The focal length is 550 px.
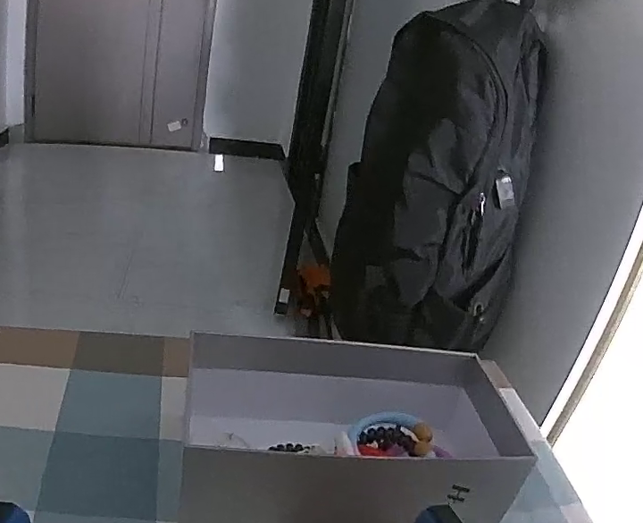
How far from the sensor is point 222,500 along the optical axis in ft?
0.760

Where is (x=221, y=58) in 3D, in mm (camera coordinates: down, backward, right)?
(-933, -2360, -414)

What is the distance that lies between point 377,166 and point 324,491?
18.36 inches

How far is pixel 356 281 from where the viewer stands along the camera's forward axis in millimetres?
674

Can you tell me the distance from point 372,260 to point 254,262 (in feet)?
3.115

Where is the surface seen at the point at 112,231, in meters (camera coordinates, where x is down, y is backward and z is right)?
(-0.105, -1.571, -0.617)

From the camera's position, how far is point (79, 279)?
127.2 centimetres

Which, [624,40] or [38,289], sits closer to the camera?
[624,40]

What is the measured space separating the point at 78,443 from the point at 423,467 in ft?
0.624

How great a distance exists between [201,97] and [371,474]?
2.408 meters

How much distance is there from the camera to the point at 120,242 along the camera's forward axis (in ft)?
4.920

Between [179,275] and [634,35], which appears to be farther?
[179,275]

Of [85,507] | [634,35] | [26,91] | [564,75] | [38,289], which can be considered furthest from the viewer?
[26,91]

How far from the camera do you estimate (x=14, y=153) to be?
2166 millimetres

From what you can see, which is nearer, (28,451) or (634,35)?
(28,451)

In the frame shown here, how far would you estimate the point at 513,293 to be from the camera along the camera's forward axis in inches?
24.43

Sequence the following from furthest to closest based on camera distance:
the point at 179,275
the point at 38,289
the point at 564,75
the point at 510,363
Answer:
the point at 179,275
the point at 38,289
the point at 510,363
the point at 564,75

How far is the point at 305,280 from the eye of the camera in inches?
51.66

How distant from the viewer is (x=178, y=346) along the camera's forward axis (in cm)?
39.0

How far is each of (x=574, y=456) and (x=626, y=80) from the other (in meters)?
0.404

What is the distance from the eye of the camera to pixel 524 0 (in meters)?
0.568

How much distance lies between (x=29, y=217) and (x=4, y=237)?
0.159 meters

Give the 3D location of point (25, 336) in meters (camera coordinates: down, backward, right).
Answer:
(0.049, -0.356, -0.214)
